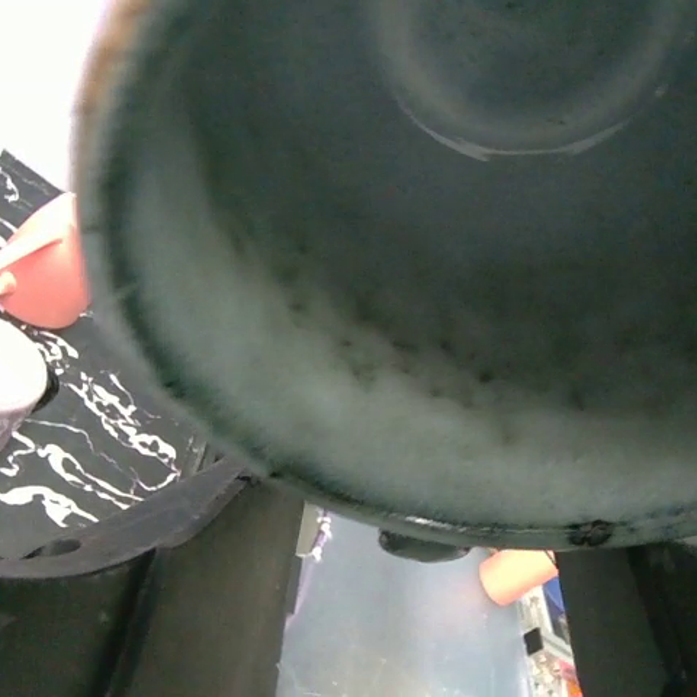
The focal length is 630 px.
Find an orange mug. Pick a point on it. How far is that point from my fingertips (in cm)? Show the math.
Where the fingertips would meet: pixel (421, 429), depth ≈ 14.9 cm
Orange mug: pixel (29, 279), depth ≈ 52.2 cm
Ahead = object depth − fingertip depth = 52.2 − 14.9 = 37.3 cm
Right of the fingertips ≈ -33.5 cm
Down from the fingertips ≈ -8.1 cm
Distance = √(ahead² + right² + down²) = √(37.3² + (-33.5)² + (-8.1)²) = 50.8 cm
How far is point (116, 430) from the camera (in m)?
0.549
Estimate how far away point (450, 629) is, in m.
0.736
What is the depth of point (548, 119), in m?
0.120
